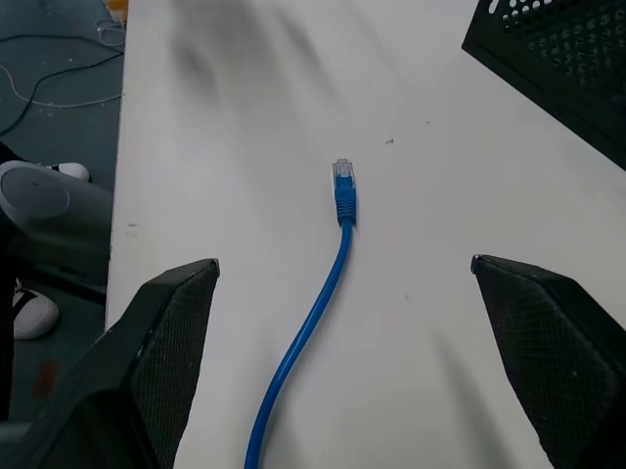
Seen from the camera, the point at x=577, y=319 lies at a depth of 6.7 centimetres.
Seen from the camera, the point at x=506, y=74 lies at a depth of 27.1 centimetres.
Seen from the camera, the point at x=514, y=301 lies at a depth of 8.3 centimetres.
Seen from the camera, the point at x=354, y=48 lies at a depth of 29.3 centimetres.
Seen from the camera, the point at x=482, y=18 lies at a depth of 26.8 centimetres.
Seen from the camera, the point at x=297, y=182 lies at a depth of 22.2 centimetres.
